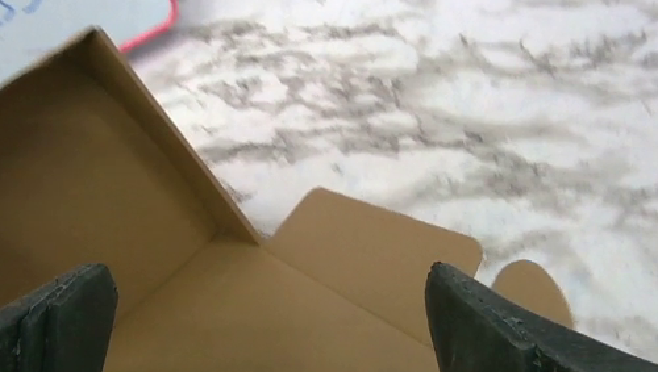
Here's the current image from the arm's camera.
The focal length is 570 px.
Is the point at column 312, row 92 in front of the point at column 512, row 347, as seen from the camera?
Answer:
no
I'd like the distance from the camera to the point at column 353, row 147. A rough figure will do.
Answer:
0.48 metres
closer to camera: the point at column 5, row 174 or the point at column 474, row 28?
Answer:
the point at column 5, row 174
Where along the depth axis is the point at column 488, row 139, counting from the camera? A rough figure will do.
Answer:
0.46 metres
